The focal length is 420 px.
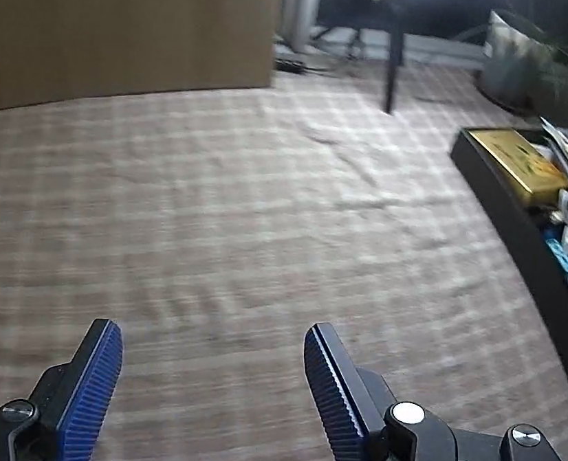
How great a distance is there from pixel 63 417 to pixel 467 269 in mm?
444

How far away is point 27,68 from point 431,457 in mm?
582

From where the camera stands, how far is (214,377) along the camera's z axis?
330mm

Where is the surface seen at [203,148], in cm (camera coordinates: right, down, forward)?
(-9.5, -9.8, 49.1)

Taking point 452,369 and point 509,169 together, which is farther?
point 509,169

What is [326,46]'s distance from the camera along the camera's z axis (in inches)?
27.41

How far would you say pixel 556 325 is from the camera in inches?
15.73

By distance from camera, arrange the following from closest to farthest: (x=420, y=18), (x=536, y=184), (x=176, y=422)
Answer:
1. (x=176, y=422)
2. (x=536, y=184)
3. (x=420, y=18)

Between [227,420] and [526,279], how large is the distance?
14.41 inches

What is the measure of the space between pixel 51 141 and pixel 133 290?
247 mm

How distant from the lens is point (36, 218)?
0.393 meters

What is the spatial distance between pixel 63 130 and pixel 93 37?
0.421 ft

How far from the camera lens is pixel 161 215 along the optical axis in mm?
422

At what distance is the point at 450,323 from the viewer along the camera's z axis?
0.393 m

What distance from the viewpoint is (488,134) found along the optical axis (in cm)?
52.2

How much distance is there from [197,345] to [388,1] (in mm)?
536

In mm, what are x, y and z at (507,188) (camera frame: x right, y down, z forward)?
(285, -48, 481)

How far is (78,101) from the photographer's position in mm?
512

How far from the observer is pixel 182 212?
1.404 ft

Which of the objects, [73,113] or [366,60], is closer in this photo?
[73,113]

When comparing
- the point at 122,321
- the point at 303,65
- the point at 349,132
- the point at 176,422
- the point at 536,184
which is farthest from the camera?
the point at 303,65

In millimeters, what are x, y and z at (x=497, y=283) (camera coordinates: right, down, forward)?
(243, 61, 432)

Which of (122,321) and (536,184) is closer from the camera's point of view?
(122,321)
